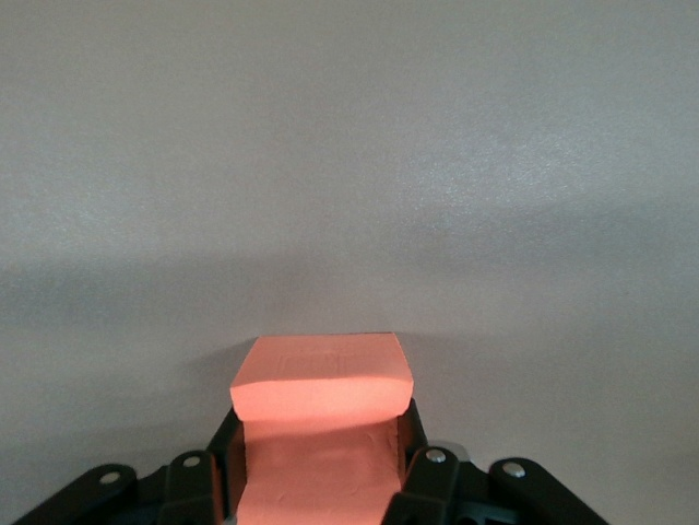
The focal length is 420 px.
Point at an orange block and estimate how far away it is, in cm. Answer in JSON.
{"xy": [319, 399], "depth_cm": 13.6}
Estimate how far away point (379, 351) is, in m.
0.169
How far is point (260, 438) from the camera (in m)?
0.137
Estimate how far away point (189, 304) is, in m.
0.191
